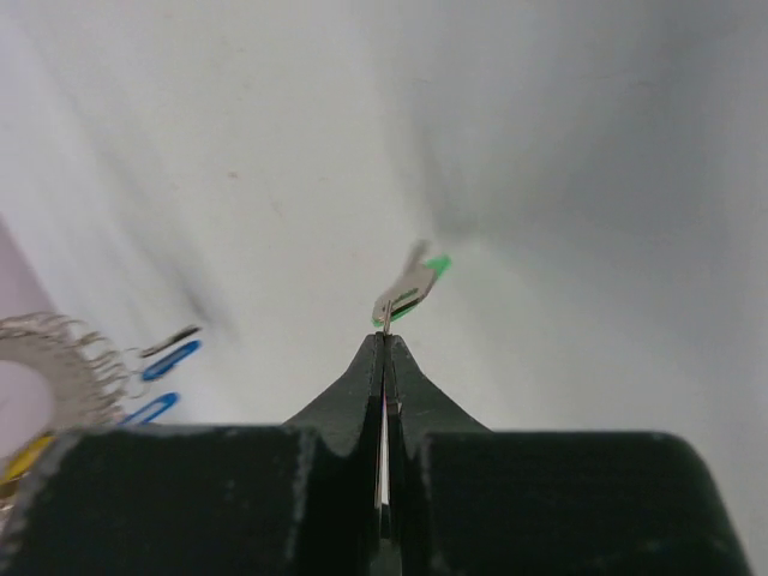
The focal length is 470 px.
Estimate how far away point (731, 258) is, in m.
0.140
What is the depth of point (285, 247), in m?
0.274
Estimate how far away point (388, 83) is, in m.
0.184
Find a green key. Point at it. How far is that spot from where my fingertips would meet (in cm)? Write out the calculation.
Where the fingertips would meet: at (385, 344), depth ≈ 14.9 cm
Green key: at (409, 288), depth ≈ 22.5 cm
Ahead = object depth - fingertip depth = 22.5 - 14.9 = 7.6 cm
Right of the fingertips ≈ 1.1 cm
Down from the fingertips ≈ -1.8 cm
Straight-line distance = √(ahead² + right² + down²) = √(7.6² + 1.1² + (-1.8)²) = 7.9 cm
